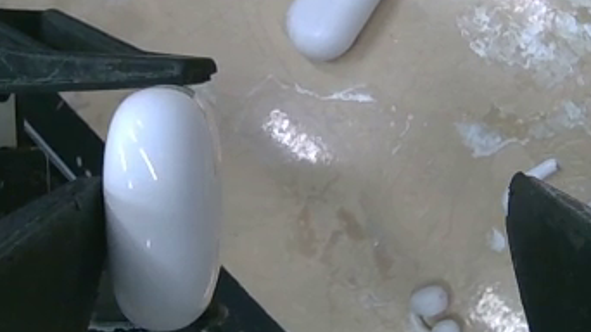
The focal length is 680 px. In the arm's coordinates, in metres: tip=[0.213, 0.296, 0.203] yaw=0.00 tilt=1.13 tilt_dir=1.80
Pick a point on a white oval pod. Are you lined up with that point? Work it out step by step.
White oval pod: at (159, 177)
Where the gripper would land, going straight down: (491, 220)
Error right in the image ≈ -0.021 m
Error up in the image ≈ 0.002 m
Image right, in the arm's axes = (cos(yaw), sin(yaw)) = (cos(0.00), sin(0.00)) = (1.000, 0.000)
Image up, in the arm's axes = (-sin(yaw), cos(yaw)) = (0.000, 1.000)
Move = error right · image right + error up · image up = -0.021 · (1.000, 0.000) + 0.002 · (0.000, 1.000) = (-0.021, 0.002) m
Target = tip + move = (0.213, 0.296) + (-0.021, 0.002) = (0.192, 0.298) m
Length of the move = √((-0.021)² + 0.002²) = 0.021 m
Lined up (within 0.02 m)? 0.021 ≥ 0.02, so no
